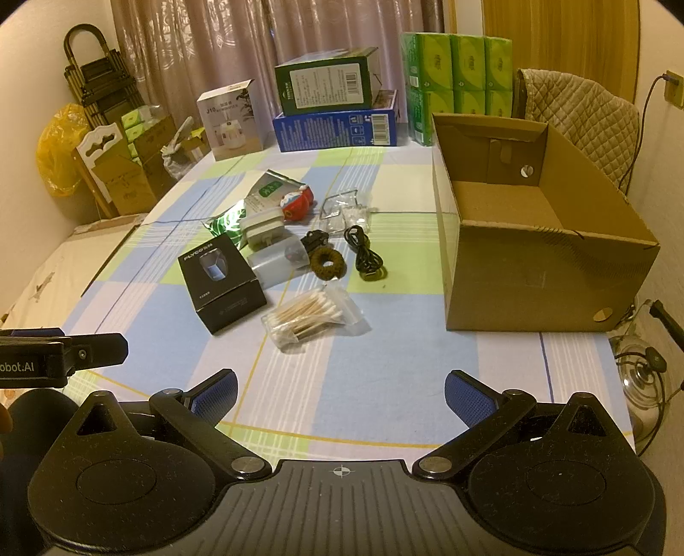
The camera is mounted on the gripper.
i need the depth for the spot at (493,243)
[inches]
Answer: About 9.2 inches from the camera.
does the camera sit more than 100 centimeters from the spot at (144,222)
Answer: Nope
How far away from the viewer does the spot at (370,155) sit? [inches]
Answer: Its depth is about 25.1 inches.
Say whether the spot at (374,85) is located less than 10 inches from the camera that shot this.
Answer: Nope
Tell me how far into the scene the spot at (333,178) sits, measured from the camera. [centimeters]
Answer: About 58.7 centimeters from the camera.
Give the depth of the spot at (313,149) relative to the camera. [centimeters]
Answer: Around 70.0 centimeters.
